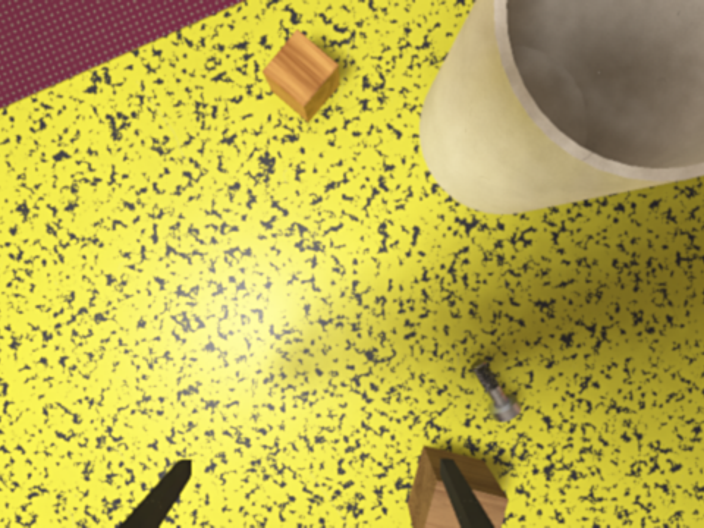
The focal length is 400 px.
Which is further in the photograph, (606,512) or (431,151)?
(606,512)

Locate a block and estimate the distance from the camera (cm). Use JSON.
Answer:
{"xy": [434, 499], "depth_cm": 17.5}

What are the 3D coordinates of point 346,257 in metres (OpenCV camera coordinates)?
(-0.003, -0.003, 0.202)

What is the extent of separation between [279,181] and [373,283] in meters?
0.069

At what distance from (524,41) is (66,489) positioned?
0.316 m

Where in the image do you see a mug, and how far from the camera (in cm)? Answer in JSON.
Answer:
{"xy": [610, 96], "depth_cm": 17.9}

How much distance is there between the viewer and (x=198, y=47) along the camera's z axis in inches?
7.76

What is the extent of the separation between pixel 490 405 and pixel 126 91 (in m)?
0.238

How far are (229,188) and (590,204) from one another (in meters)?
0.179

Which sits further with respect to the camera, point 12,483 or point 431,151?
point 12,483

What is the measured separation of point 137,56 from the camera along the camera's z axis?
197mm

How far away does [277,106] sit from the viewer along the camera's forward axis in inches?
7.83

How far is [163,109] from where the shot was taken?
198 millimetres

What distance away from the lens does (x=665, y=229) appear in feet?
0.670

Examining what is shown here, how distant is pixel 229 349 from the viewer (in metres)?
0.203

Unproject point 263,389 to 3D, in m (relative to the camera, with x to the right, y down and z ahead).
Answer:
(-0.045, 0.064, 0.204)

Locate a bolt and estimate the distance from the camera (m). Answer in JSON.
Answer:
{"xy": [500, 401], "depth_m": 0.195}

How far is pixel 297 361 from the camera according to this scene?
0.204 m

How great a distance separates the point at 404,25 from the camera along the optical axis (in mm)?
198
